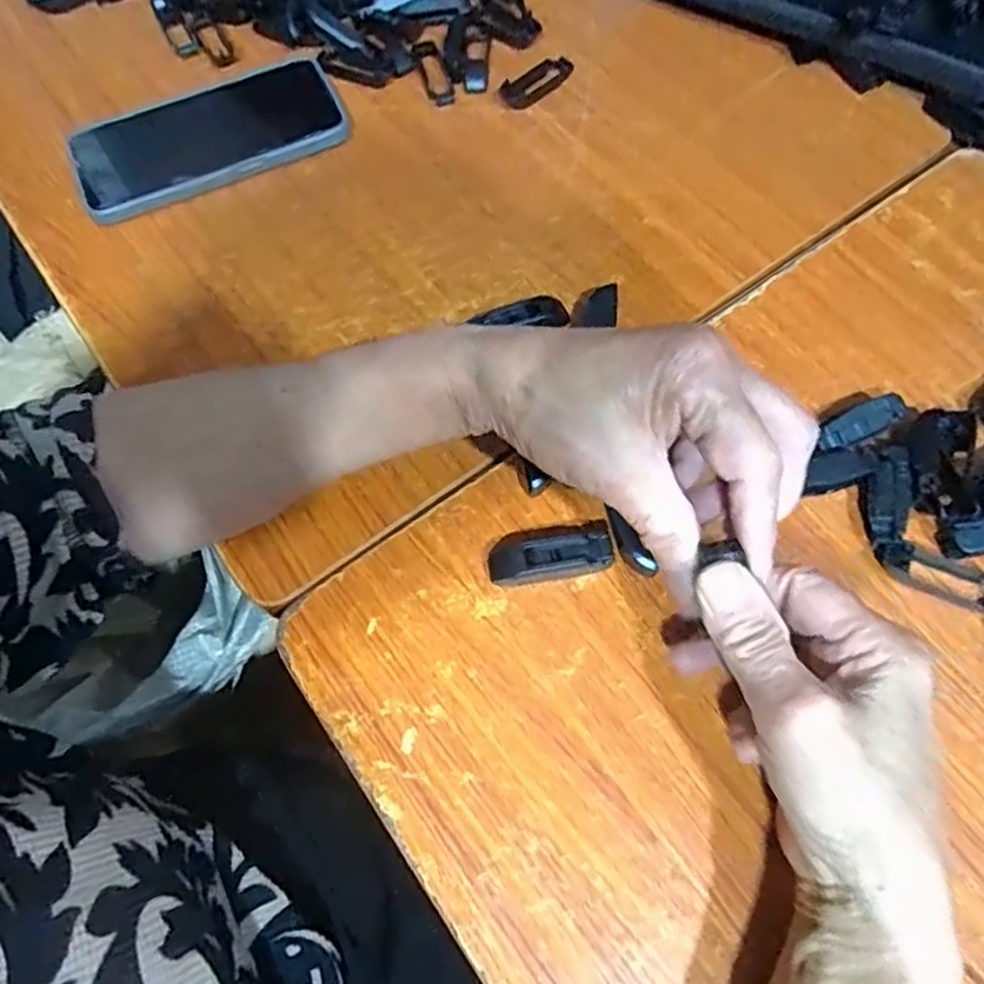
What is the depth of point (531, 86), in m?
0.45
